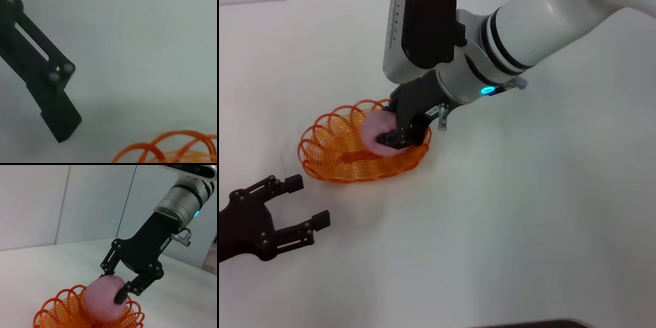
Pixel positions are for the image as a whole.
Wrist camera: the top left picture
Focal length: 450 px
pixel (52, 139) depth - 30.6 cm
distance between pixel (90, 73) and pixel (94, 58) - 1.5 cm
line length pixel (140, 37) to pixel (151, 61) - 2.6 cm
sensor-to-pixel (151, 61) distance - 35.4 cm
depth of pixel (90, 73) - 34.5 cm
